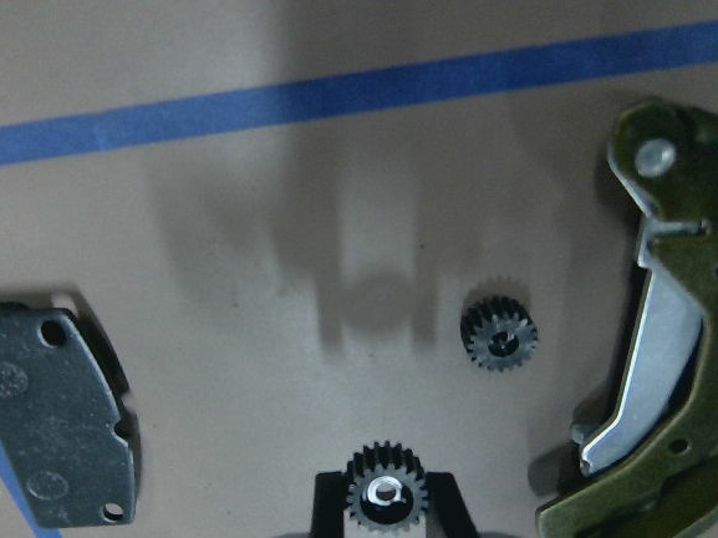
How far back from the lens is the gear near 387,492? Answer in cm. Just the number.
15.4
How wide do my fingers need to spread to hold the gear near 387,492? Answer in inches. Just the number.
0.8
